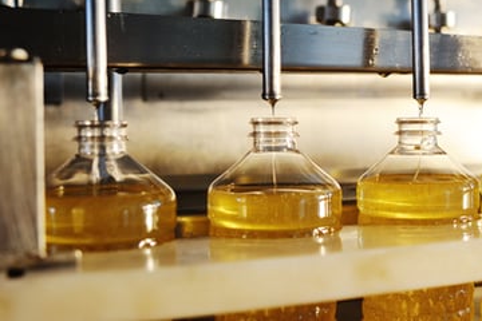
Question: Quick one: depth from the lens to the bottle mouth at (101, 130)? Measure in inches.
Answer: 30.2 inches

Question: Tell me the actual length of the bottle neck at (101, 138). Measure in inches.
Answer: 1.3 inches

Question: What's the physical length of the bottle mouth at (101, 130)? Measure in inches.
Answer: 1.3 inches

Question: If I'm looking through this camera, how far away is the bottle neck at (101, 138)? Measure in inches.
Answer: 30.2 inches

